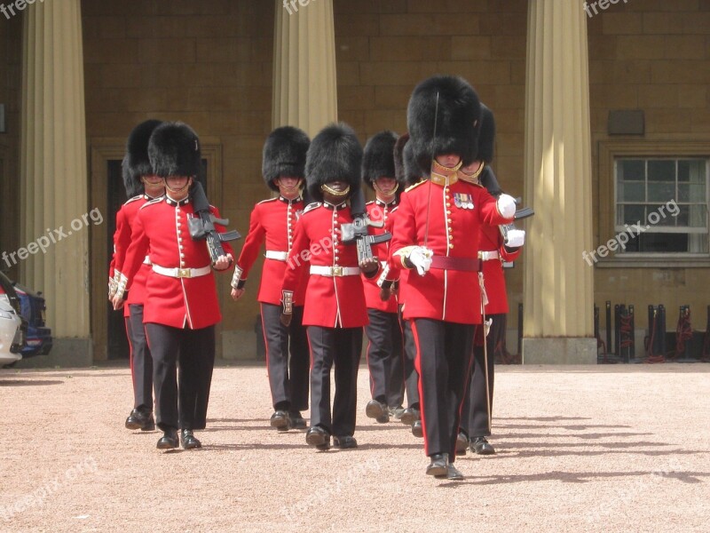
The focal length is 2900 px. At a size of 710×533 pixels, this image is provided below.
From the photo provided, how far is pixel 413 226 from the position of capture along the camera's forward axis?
50.3ft

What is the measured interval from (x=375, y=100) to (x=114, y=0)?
4050mm

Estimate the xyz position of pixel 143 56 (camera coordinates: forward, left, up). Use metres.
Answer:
(41.87, 3.05, 3.03)

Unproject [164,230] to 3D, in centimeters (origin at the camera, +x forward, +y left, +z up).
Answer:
(1769, 116, 22)

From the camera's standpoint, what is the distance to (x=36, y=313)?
32.7 m

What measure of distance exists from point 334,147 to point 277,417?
2153mm

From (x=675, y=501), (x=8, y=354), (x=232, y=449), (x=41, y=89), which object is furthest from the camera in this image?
(x=41, y=89)

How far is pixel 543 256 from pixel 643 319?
645 centimetres

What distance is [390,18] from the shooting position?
4222 centimetres

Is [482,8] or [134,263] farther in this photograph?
[482,8]

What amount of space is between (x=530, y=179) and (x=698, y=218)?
7305mm

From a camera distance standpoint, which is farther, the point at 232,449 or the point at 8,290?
the point at 8,290

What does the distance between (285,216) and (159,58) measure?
72.2 feet

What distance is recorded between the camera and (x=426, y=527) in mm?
12164

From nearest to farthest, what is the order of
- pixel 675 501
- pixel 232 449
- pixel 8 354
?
pixel 675 501 → pixel 232 449 → pixel 8 354

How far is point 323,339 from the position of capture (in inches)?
693

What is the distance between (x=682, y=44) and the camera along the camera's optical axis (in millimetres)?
42000

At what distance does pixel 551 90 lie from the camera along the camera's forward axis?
35.2 meters

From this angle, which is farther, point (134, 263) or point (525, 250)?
point (525, 250)

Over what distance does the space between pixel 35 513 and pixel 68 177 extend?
2296 cm

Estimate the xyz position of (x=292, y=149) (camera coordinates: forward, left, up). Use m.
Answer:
(20.45, 0.44, 0.82)

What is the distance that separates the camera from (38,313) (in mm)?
32750

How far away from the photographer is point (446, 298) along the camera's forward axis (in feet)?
49.4
